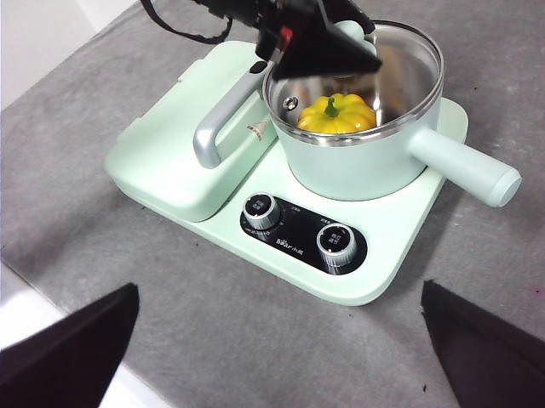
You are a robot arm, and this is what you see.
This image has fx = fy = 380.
Query: How far does pixel <94, 64> lie from the point of view of this shot?
Result: 30.7 in
Query: Give a pixel on the counter, and its distance along the optical axis in inches.
Result: <171, 297>, 16.6 in
Query: What depth does the camera see the pumpkin at?
Result: 14.6 in
Query: Give me the depth of pixel <64, 250>.
Result: 19.9 in
